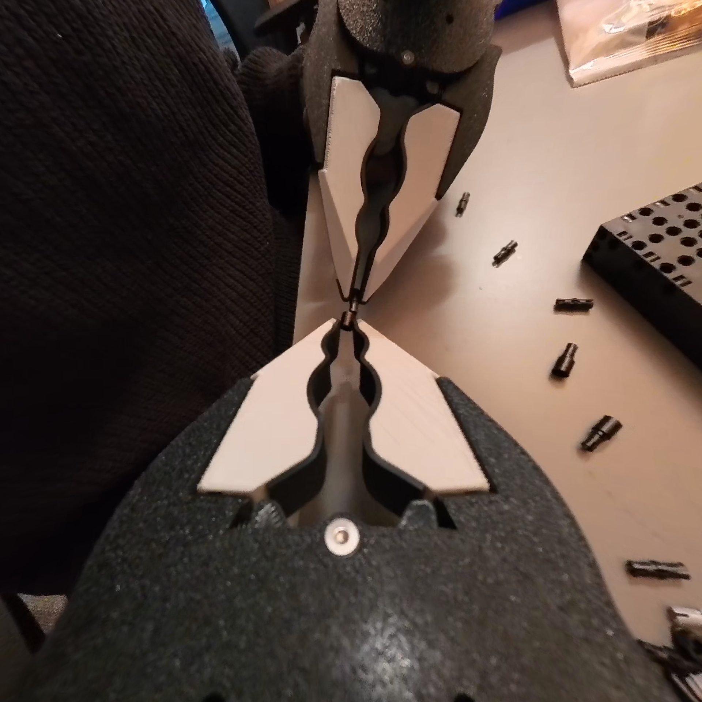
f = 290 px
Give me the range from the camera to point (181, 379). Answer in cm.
17.9 cm
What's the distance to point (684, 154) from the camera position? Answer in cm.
18.3 cm
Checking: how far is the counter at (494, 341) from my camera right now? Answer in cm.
16.3 cm
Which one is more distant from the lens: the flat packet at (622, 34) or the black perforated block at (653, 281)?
the flat packet
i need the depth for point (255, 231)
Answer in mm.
209 mm
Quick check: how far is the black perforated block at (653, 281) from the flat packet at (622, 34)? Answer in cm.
23.8 cm
